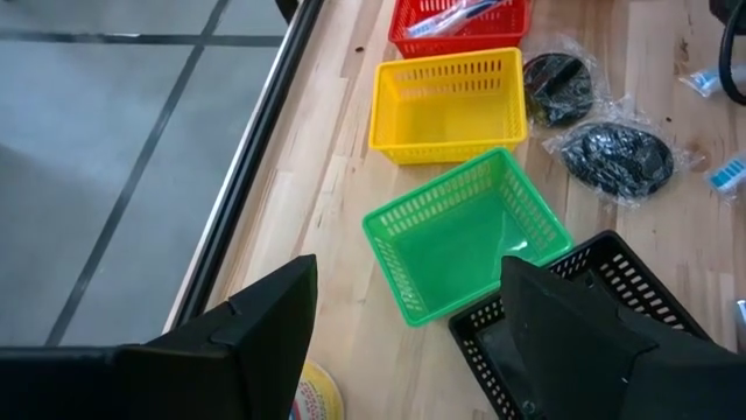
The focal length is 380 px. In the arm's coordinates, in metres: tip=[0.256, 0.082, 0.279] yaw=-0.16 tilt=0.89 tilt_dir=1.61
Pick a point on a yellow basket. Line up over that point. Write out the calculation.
Yellow basket: at (449, 103)
Where the gripper would land: (461, 380)
Gap right in the picture ≈ 0.021 m (measured parallel to the ground, though from here the point appears left of the landing spot)
Gap up in the picture ≈ 0.295 m
Picture right, in the arm's axes = (cos(yaw), sin(yaw)) = (cos(-0.16), sin(-0.16)) = (0.987, -0.159)
Picture up, in the arm's axes = (-sin(yaw), cos(yaw)) = (0.159, 0.987)
Move = gap right × picture right + gap up × picture up = 0.021 × (0.987, -0.159) + 0.295 × (0.159, 0.987) = (0.068, 0.288) m
New position = tip + move = (0.256, 0.082) + (0.068, 0.288) = (0.324, 0.370) m
Distance to move = √(0.068² + 0.288²) = 0.296 m
Lined up already (within 0.02 m)? 0.296 ≥ 0.02, so no
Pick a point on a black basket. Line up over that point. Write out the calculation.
Black basket: at (602, 258)
Where the gripper would land: (461, 380)
Gap right in the picture ≈ 0.130 m
Gap up in the picture ≈ 0.087 m
Picture right, in the arm's axes = (cos(yaw), sin(yaw)) = (cos(-0.16), sin(-0.16)) = (0.987, -0.159)
Picture up, in the arm's axes = (-sin(yaw), cos(yaw)) = (0.159, 0.987)
Move = gap right × picture right + gap up × picture up = 0.130 × (0.987, -0.159) + 0.087 × (0.159, 0.987) = (0.142, 0.065) m
New position = tip + move = (0.256, 0.082) + (0.142, 0.065) = (0.398, 0.147) m
Distance to move = √(0.142² + 0.065²) = 0.156 m
Lined up already (within 0.02 m)? 0.156 ≥ 0.02, so no
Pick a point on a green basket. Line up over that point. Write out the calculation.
Green basket: at (474, 217)
Where the gripper would land: (461, 380)
Gap right in the picture ≈ 0.031 m
Gap up in the picture ≈ 0.151 m
Picture right, in the arm's axes = (cos(yaw), sin(yaw)) = (cos(-0.16), sin(-0.16)) = (0.987, -0.159)
Picture up, in the arm's axes = (-sin(yaw), cos(yaw)) = (0.159, 0.987)
Move = gap right × picture right + gap up × picture up = 0.031 × (0.987, -0.159) + 0.151 × (0.159, 0.987) = (0.055, 0.144) m
New position = tip + move = (0.256, 0.082) + (0.055, 0.144) = (0.311, 0.226) m
Distance to move = √(0.055² + 0.144²) = 0.154 m
Lined up already (within 0.02 m)? 0.154 ≥ 0.02, so no
